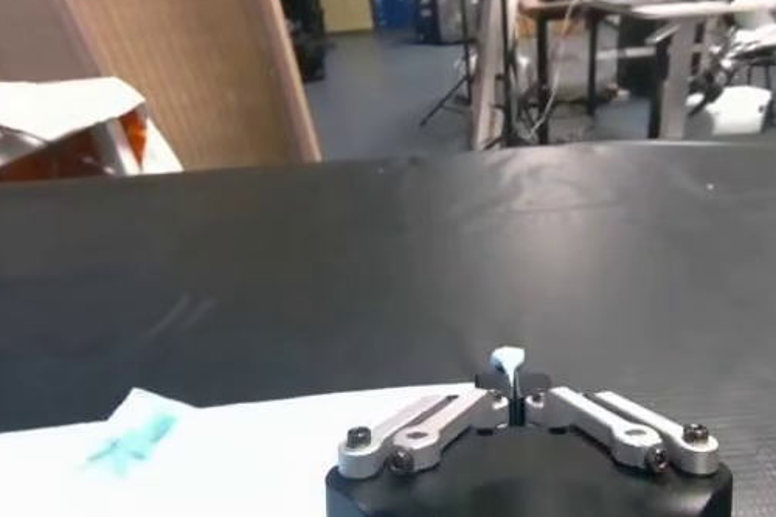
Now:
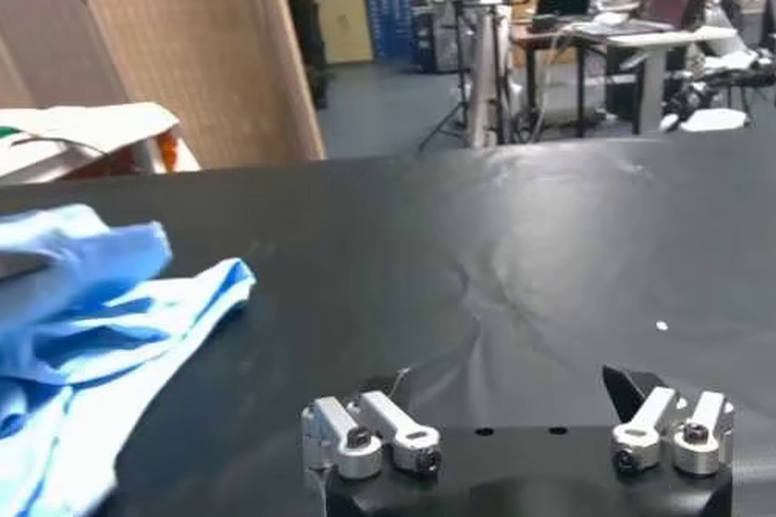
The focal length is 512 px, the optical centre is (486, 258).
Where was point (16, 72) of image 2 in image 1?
out of view
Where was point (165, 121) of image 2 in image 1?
[129, 101]
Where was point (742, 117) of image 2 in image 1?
[767, 95]
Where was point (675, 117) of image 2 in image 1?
[700, 97]
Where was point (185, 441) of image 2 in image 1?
out of view
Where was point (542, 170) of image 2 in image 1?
[578, 187]
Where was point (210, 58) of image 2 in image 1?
[189, 26]
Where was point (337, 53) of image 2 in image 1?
[336, 21]
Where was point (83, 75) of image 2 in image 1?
[48, 44]
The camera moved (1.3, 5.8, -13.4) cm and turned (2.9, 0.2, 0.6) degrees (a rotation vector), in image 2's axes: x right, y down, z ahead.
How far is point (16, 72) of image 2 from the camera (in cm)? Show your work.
In image 1: out of view, so can't triangulate
Depth by eye: about 186.0 cm
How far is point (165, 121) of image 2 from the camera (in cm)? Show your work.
In image 1: (129, 101)
Lens distortion: small
With the camera's turn undone = (129, 101) rotated by (-2.9, -0.2, -0.6) degrees = (130, 132)
Shift in x = 130 - 165 = -35 px
Pixels from centre = 130 - 486 = -356 px
Depth = (focal length * move right - pixels from centre * move ahead) / shift = (512 * 1.3 - (-356) * (-13.4)) / (-35) = (665.6 - 4770.4) / (-35) = -4104.8 / (-35) = 117.3 cm
